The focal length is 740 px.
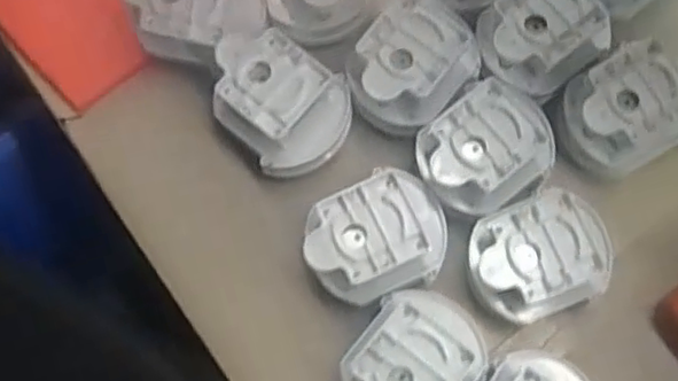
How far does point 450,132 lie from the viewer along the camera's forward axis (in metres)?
0.361

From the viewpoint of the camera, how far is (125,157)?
42.2 centimetres

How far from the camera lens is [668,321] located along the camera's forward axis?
36.2 cm

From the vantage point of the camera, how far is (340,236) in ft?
1.157

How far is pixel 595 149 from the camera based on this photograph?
1.246 ft

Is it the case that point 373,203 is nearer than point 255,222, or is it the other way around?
point 373,203

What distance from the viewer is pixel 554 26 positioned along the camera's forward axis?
374mm

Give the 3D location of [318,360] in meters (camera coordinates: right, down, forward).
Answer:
(-0.011, 0.090, 0.385)

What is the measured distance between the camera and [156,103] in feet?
1.383

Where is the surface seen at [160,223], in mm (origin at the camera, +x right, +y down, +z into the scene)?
(-100, 19, 419)

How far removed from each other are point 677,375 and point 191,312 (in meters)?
0.274

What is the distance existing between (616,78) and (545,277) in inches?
4.24

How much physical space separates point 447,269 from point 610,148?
0.105m

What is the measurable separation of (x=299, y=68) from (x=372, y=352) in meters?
0.146

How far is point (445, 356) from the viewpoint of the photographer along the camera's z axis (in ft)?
1.088

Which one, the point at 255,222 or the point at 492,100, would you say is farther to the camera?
the point at 255,222

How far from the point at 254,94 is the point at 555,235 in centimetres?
16.3

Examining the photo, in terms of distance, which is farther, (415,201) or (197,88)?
(197,88)

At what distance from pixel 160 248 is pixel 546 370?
8.64 inches

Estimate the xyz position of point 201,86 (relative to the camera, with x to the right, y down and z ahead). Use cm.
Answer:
(-7.6, -5.7, 42.0)

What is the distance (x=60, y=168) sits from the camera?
0.668m
